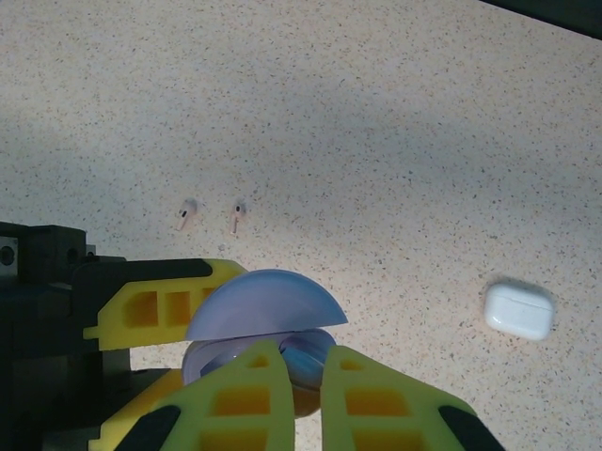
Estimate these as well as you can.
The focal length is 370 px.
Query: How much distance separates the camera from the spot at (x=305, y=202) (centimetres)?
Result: 40.1
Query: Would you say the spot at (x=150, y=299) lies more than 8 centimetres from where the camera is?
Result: Yes.
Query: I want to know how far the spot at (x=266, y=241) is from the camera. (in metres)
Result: 0.392
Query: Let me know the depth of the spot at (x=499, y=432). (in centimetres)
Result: 33.2
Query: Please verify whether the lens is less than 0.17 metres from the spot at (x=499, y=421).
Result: No.
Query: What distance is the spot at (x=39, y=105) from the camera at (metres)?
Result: 0.454
